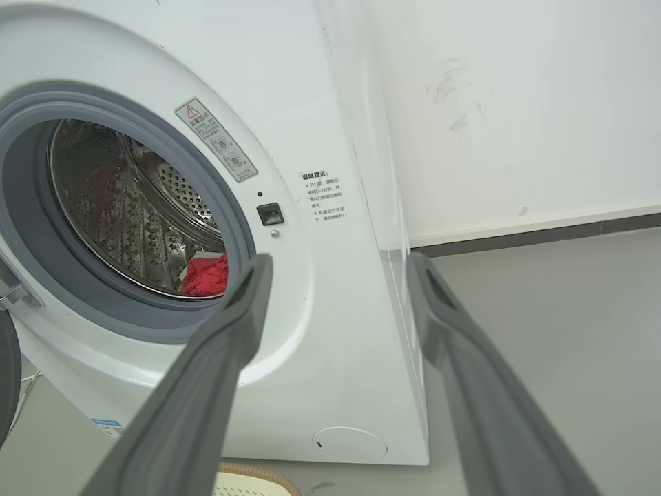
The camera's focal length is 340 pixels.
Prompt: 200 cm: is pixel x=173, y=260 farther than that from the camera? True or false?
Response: false

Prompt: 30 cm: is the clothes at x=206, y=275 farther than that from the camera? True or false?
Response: true

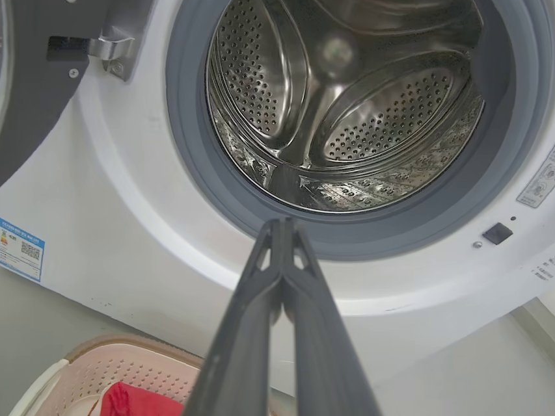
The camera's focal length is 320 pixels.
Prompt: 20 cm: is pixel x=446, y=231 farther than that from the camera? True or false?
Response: true

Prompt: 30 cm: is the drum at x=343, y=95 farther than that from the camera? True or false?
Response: true

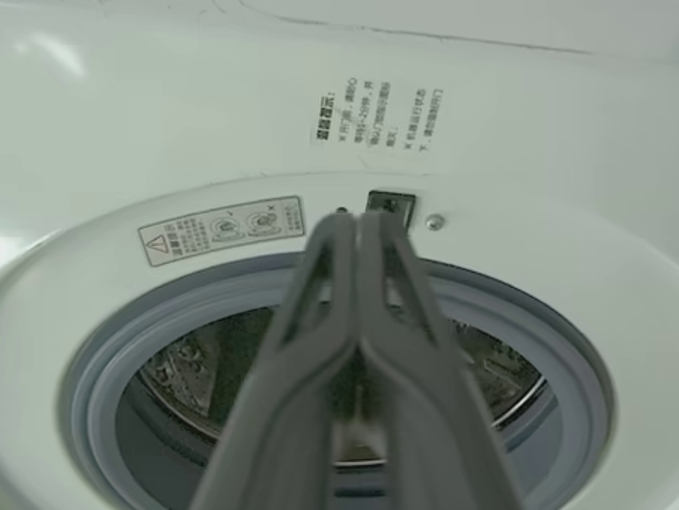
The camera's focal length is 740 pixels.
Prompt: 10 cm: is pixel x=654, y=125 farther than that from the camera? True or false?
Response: true

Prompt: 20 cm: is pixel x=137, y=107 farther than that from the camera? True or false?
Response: true

